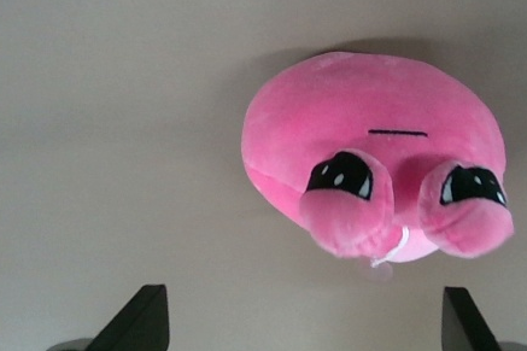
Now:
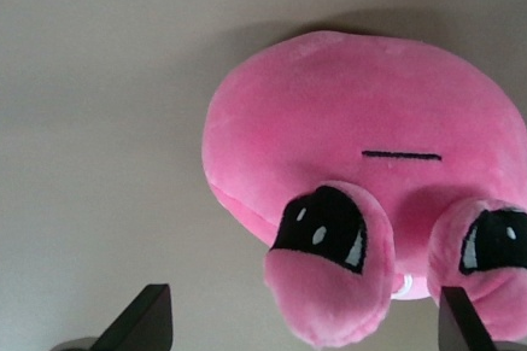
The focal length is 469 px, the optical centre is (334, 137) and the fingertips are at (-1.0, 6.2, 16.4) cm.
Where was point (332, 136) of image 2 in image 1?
[345, 120]
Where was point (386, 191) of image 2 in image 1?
[387, 157]
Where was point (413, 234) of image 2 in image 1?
[407, 191]
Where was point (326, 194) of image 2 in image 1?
[342, 156]
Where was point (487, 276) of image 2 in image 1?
[459, 205]
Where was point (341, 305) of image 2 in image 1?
[355, 219]
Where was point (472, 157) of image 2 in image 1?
[450, 135]
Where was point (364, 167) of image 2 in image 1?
[370, 141]
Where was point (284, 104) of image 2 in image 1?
[309, 99]
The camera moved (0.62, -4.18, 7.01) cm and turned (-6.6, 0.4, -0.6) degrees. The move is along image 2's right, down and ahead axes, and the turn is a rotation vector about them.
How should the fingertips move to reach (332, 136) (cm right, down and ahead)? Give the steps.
Same point in image 1: (345, 120)
Lens distortion: small
Without the rotation = (345, 120) rotated by (6.6, -0.4, 0.6) degrees = (342, 66)
Shift in y = 66 - 136 = -70 px
Pixels from centre = 66 - 137 = -71 px
Depth = (focal length * move down - pixels from centre * move ahead) / shift = (469 * (-4.18) - (-71) * 7.01) / (-70) = (-1960.42 - (-497.71)) / (-70) = -1462.71 / (-70) = 20.9 cm
Right of the camera = (x - centre x) * depth / focal length = (332 - 334) * 20.9 / 469 = -0.1 cm
Down from the camera = (y - centre y) * depth / focal length = (136 - 137) * 20.9 / 469 = 0.0 cm
Offset = (right, down, depth) - fingertips = (-0.1, 0.0, 20.9) - (-1.0, 6.2, 16.4) = (0.9, -6.2, 4.5) cm
Between the fingers? no
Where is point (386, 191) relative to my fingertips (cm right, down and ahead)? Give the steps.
Same point in image 1: (387, 157)
Lens distortion: small
Without the rotation = (387, 157) rotated by (6.6, -0.4, 0.6) degrees = (384, 103)
Shift in y = 103 - 191 = -88 px
Pixels from centre = 103 - 137 = -34 px
Depth = (focal length * move down - pixels from centre * move ahead) / shift = (469 * (-4.18) - (-34) * 7.01) / (-88) = (-1960.42 - (-238.34)) / (-88) = -1722.08 / (-88) = 19.6 cm
Right of the camera = (x - centre x) * depth / focal length = (386 - 334) * 19.6 / 469 = 2.2 cm
Down from the camera = (y - centre y) * depth / focal length = (191 - 137) * 19.6 / 469 = 2.3 cm
Offset = (right, down, depth) - fingertips = (2.2, 2.3, 19.6) - (-1.0, 6.2, 16.4) = (3.2, -3.9, 3.2) cm
Between the fingers? no
